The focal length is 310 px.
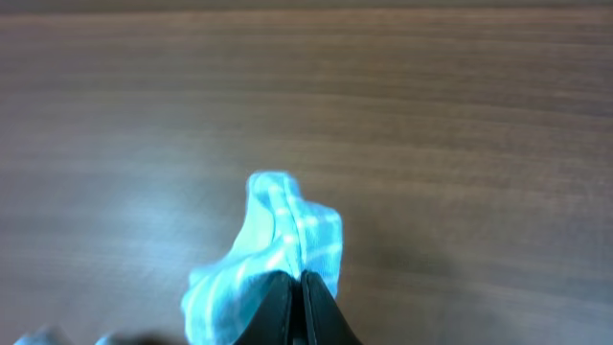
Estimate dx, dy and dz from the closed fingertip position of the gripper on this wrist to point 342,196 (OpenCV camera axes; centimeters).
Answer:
(2.9, -1.6, 13.7)

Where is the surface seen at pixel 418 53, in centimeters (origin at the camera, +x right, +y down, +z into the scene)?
(9.8, -10.2, 26.6)

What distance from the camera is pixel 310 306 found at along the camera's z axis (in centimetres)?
6.9

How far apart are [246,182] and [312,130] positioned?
0.222 feet

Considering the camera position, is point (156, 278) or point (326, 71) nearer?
point (156, 278)

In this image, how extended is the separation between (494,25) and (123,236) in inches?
14.01

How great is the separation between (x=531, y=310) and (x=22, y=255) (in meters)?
0.38

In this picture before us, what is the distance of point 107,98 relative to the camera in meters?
0.30

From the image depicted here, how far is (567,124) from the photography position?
0.23 meters

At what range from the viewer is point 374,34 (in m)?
0.28

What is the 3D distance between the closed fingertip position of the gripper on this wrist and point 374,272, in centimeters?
12.9

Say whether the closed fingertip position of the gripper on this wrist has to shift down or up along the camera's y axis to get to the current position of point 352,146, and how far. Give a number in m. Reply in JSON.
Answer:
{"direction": "up", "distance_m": 0.055}

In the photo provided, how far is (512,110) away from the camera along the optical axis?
0.24 metres

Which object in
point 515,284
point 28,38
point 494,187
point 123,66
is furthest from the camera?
point 28,38

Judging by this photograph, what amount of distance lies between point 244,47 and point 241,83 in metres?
0.04

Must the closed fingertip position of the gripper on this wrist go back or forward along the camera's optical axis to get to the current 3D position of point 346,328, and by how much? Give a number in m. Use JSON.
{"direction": "back", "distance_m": 0.034}

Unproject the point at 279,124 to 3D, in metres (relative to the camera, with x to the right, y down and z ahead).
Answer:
(-0.020, -0.040, 0.260)

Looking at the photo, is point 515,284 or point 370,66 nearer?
point 515,284

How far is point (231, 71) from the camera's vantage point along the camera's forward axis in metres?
0.29

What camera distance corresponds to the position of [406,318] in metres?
0.20

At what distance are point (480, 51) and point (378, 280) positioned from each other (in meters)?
0.21

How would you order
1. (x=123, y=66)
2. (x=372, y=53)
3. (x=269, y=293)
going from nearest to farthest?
1. (x=269, y=293)
2. (x=372, y=53)
3. (x=123, y=66)

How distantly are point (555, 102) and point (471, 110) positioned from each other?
61mm

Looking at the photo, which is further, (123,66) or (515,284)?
(123,66)

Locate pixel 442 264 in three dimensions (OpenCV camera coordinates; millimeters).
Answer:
(93, 62, 206)

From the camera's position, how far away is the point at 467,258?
0.20 metres

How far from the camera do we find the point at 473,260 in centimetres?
20.4
